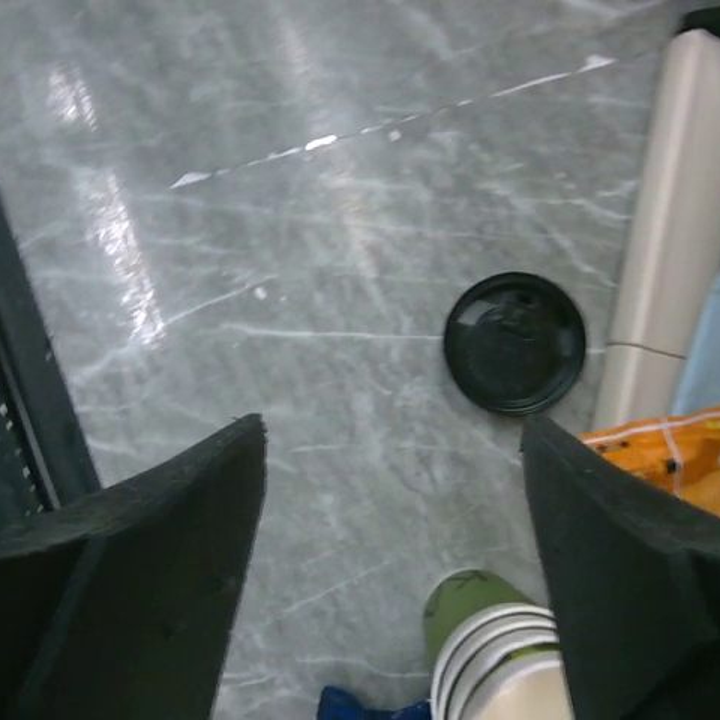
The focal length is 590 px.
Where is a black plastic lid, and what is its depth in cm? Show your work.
Location: (515, 336)
Opposite edges: (444, 343), (585, 343)
Span in the image = 585 - 444 = 141 px
Physical span ≈ 9.2 cm
Distance from the camera = focal length * physical span / span in the image = 590 * 9.2 / 141 = 38.5 cm
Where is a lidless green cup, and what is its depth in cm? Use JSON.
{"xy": [471, 591], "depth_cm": 34.4}
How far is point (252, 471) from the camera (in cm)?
13.5
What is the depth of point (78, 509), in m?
0.089
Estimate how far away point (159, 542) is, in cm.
8.8
